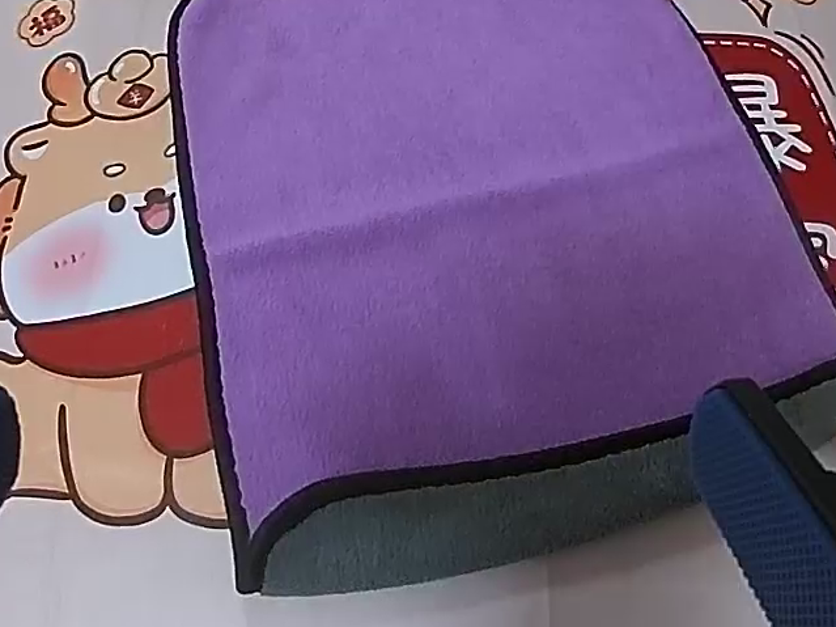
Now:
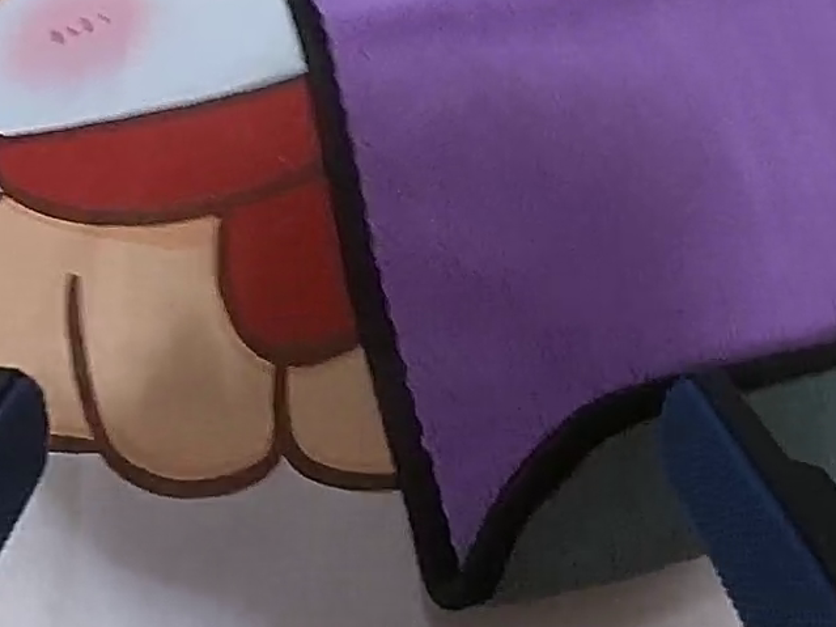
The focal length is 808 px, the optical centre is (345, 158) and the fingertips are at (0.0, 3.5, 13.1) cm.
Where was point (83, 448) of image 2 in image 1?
[63, 497]
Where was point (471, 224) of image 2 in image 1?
[280, 380]
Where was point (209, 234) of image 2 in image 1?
[136, 383]
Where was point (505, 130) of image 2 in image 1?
[311, 322]
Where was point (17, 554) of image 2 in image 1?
[17, 553]
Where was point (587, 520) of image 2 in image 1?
[318, 551]
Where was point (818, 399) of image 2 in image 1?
[496, 495]
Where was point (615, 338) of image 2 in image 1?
[362, 447]
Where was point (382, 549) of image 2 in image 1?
[219, 561]
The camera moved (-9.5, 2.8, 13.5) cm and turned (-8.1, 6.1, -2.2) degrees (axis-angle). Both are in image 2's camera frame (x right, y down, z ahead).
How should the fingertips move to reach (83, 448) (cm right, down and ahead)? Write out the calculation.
Match in image 1: (63, 497)
Lens distortion: too large to triangulate
Depth by eye ≈ 16.8 cm
Right of the camera ≈ -6.0 cm
Down from the camera ≈ 6.6 cm
Offset = (right, down, depth) − fingertips = (-6.0, 6.6, 16.8) − (0.0, 3.5, 13.1) = (-6.0, 3.1, 3.7) cm
Between the fingers? no
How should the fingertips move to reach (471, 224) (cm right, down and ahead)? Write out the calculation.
Match in image 1: (280, 380)
Lens distortion: small
Corrected for the turn = (280, 380) rotated by (8.1, -6.1, 2.2) degrees = (189, 259)
Shift in x = 189 − 471 = -282 px
Pixels from centre = 189 − 345 = -156 px
Depth = (focal length × move right − pixels from centre × move ahead) ÷ shift = (808 × (-9.5) − (-156) × 13.5) ÷ (-282) = (-7676 − (-2106)) ÷ (-282) = -5570 ÷ (-282) = 19.8 cm
Right of the camera = (x − centre x) × depth ÷ focal length = (471 − 345) × 19.8 ÷ 808 = 3.1 cm
Down from the camera = (y − centre y) × depth ÷ focal length = (224 − 158) × 19.8 ÷ 808 = 1.6 cm
Offset = (right, down, depth) − fingertips = (3.1, 1.6, 19.8) − (0.0, 3.5, 13.1) = (3.1, -1.9, 6.7) cm
Between the fingers? no
